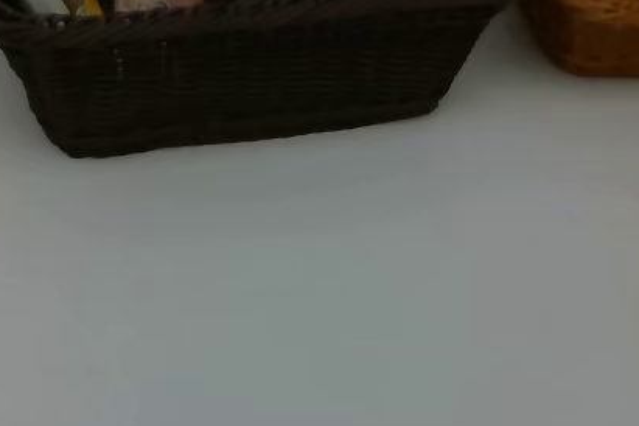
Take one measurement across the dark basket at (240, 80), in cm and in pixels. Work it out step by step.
Physical span: about 19.8 cm
Opposite edges: (5, 52), (468, 52)
Apparent span = 468 - 5 = 463 px
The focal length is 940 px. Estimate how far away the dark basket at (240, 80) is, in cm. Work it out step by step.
Distance from the camera = focal length * physical span / apparent span = 940 * 19.8 / 463 = 40.2 cm
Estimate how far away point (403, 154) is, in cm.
44.9
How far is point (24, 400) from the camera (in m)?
0.344
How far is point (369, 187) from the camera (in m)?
0.432
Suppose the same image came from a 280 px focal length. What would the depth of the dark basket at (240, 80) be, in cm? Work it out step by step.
Distance from the camera = focal length * physical span / apparent span = 280 * 19.8 / 463 = 12.0 cm
